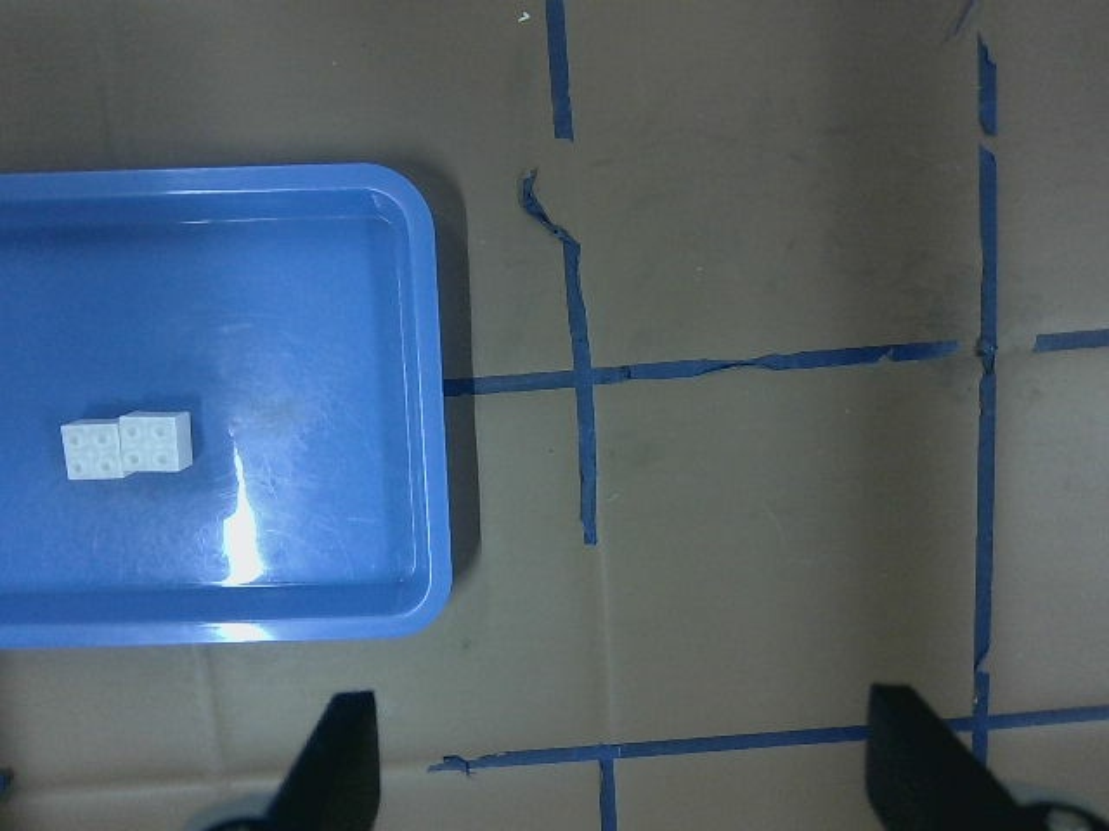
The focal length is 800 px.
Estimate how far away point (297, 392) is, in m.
0.470
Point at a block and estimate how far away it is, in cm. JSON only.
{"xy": [156, 440], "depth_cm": 45.4}
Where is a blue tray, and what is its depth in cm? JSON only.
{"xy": [260, 302], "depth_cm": 46.1}
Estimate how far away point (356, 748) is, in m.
0.129
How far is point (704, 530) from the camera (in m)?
0.486
